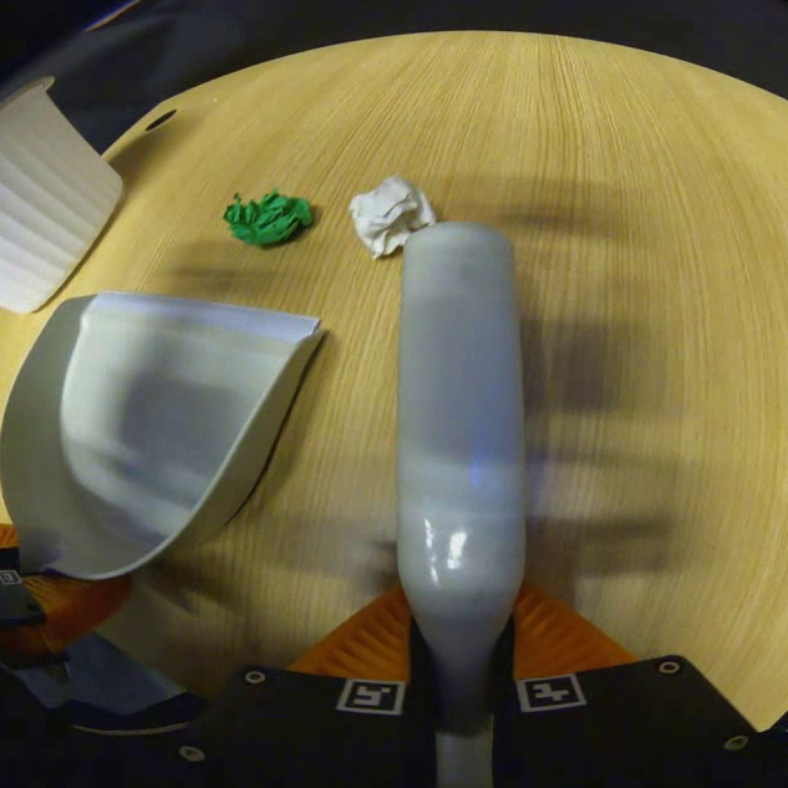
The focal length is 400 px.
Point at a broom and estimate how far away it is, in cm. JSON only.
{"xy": [457, 415], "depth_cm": 10.6}
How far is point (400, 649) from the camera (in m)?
0.09
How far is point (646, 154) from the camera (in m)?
0.18
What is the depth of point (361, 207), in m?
0.16
